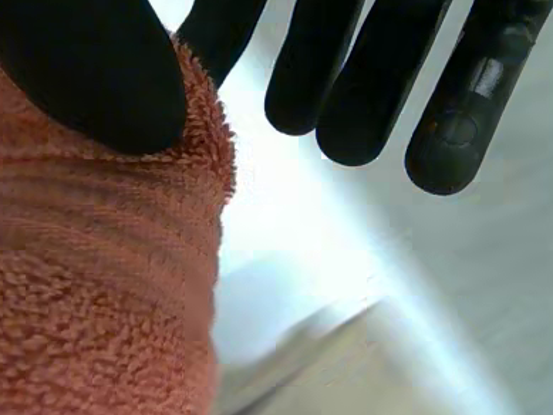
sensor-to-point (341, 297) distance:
48cm
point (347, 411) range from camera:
28cm
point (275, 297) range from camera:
40cm
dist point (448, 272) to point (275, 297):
25cm
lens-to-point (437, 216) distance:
57cm
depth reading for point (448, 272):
58cm
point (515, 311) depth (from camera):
56cm
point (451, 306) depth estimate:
59cm
